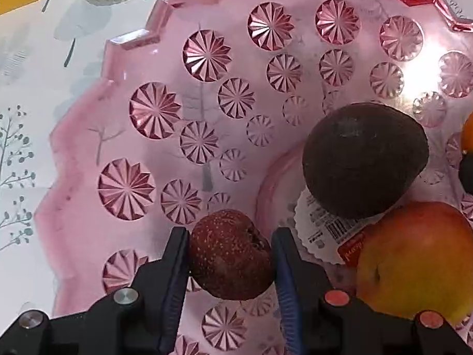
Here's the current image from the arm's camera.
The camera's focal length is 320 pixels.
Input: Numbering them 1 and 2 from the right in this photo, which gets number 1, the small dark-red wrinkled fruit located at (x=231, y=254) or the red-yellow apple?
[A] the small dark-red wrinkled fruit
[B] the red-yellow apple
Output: B
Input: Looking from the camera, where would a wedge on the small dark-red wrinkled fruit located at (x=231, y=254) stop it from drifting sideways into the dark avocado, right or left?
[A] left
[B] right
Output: B
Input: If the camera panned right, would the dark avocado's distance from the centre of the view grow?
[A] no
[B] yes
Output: A
